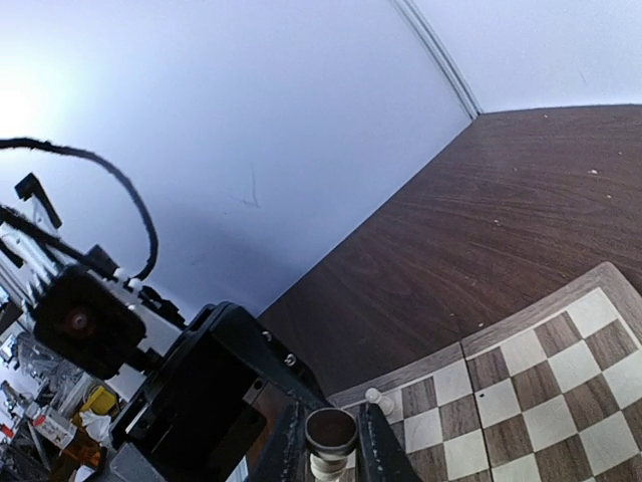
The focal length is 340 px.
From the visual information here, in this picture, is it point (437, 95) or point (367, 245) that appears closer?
point (367, 245)

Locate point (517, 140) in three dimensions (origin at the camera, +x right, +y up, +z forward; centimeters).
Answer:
(31.3, 16.0, 48.3)

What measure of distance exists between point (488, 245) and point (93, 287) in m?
0.373

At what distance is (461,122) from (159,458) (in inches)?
32.20

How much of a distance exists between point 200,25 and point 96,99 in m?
0.237

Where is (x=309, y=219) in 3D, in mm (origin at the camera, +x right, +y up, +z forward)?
(-32, 37, 669)

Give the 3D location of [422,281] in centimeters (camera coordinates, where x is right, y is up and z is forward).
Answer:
(11.5, -5.1, 39.0)

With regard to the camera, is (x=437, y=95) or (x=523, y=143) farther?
(x=437, y=95)

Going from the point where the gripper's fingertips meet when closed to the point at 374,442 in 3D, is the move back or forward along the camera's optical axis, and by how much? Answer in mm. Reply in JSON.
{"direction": "back", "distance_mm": 22}

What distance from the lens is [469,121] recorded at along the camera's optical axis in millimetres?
734

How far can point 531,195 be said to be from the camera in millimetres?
367

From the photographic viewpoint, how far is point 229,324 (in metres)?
0.154

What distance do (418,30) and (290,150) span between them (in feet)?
1.318

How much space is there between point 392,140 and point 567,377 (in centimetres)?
59.5

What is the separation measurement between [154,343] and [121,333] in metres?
0.076

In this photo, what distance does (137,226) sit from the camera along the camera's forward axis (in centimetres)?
56.8

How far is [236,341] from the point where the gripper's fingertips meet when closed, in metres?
0.070

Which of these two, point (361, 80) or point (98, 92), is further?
point (361, 80)

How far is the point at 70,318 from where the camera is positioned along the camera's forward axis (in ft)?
0.345

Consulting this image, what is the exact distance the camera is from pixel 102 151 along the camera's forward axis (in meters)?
0.520

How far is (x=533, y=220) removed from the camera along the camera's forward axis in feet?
1.100

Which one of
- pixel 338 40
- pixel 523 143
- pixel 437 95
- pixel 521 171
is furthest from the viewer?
pixel 437 95

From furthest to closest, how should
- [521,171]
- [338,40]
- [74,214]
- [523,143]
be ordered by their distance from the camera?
[338,40], [74,214], [523,143], [521,171]

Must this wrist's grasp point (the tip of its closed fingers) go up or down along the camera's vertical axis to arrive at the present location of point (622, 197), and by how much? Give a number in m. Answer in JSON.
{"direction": "up", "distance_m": 0.097}

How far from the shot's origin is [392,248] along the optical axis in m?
0.493

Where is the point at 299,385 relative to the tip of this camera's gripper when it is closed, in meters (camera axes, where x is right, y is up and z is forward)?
(-0.012, -0.004, 0.035)

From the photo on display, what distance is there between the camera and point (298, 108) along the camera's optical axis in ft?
2.025
